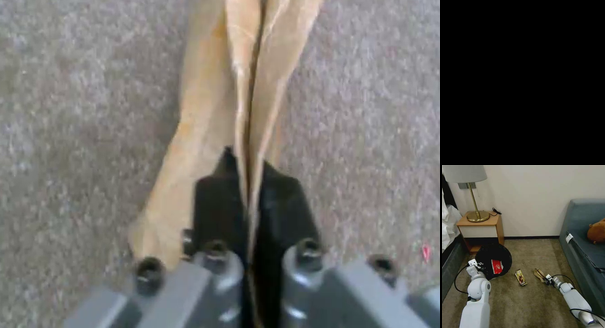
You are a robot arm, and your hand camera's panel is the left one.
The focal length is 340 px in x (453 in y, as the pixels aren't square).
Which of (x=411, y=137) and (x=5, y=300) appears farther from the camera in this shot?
(x=411, y=137)

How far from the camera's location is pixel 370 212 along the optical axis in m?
0.184

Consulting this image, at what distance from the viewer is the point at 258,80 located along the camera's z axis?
137mm

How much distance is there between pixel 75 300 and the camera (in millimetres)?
124

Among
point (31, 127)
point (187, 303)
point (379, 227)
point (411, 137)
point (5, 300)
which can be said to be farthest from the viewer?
point (411, 137)

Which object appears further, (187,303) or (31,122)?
(31,122)

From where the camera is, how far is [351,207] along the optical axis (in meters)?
0.182

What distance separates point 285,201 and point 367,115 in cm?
12.7

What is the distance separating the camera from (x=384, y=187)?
0.636ft

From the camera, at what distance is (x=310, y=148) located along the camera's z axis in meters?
0.189

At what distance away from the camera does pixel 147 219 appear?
5.40 inches

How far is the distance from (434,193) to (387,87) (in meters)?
0.059

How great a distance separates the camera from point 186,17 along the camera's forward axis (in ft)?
0.630

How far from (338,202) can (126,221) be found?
111 mm

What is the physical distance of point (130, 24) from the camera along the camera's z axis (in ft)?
0.586

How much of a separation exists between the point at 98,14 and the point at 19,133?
0.063 m

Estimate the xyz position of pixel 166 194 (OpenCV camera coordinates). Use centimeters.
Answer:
(-2.2, 1.0, 13.8)

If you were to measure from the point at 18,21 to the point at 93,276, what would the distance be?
10.2 cm

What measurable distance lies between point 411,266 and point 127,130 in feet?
0.519

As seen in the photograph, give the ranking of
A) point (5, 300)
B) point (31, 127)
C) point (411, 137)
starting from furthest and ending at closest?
1. point (411, 137)
2. point (31, 127)
3. point (5, 300)

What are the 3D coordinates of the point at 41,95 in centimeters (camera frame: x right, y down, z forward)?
(-8.1, -2.3, 14.9)

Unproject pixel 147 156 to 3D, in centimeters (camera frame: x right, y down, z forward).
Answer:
(-3.4, -0.3, 15.5)

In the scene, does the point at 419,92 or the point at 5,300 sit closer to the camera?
the point at 5,300
